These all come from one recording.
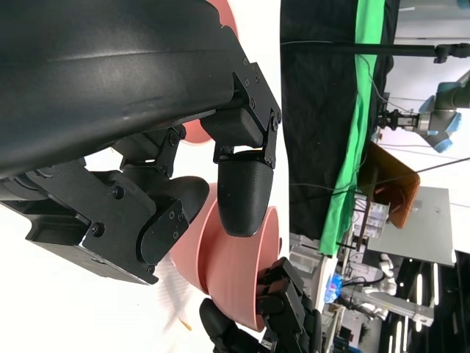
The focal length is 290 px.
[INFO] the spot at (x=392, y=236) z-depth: 1459 mm
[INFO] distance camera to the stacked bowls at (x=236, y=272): 233 mm
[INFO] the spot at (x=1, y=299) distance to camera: 167 mm
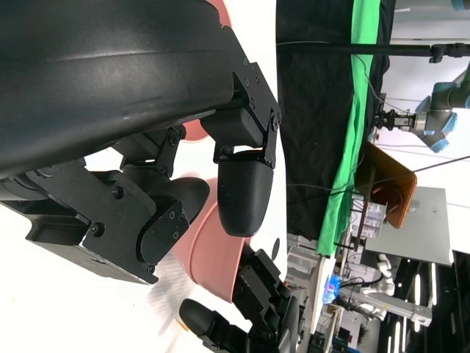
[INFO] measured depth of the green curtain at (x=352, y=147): 909 mm
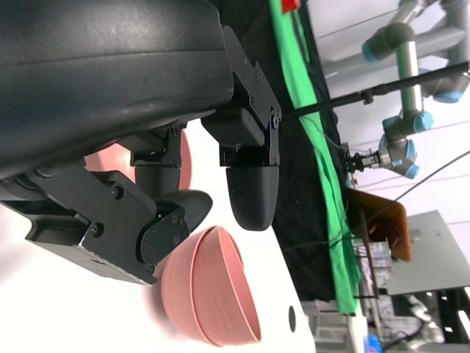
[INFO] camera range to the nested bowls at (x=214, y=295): 245 mm
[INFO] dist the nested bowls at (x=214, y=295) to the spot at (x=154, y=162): 152 mm
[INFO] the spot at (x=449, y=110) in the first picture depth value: 1083 mm
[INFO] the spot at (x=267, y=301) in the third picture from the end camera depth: 234 mm
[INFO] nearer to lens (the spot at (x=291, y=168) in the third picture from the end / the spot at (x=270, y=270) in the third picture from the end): the spot at (x=270, y=270) in the third picture from the end
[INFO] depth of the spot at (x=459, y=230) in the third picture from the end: 2185 mm
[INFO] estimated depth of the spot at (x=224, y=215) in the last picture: 477 mm
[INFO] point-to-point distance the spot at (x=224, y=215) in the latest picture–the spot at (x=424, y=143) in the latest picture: 1896 mm
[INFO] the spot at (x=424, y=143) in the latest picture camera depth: 1887 mm
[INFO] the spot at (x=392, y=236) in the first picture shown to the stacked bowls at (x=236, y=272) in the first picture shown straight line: 1466 mm
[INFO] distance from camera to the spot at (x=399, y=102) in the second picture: 1873 mm
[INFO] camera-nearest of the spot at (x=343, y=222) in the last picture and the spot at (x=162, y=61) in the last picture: the spot at (x=162, y=61) in the last picture
